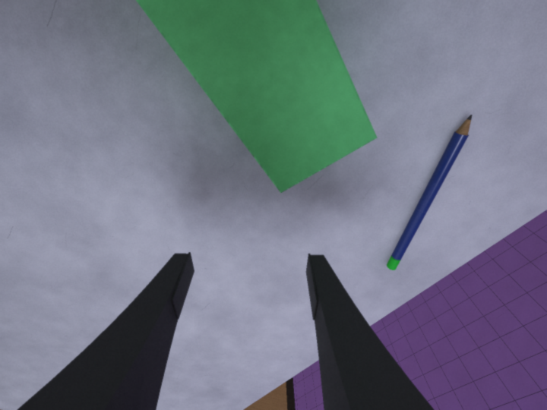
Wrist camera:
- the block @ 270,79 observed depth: 8.9 centimeters
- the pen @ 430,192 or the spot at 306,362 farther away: the spot at 306,362
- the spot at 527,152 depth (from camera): 17.0 centimeters
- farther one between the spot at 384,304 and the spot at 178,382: the spot at 178,382
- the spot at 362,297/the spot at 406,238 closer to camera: the spot at 406,238
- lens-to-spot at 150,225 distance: 19.7 centimeters
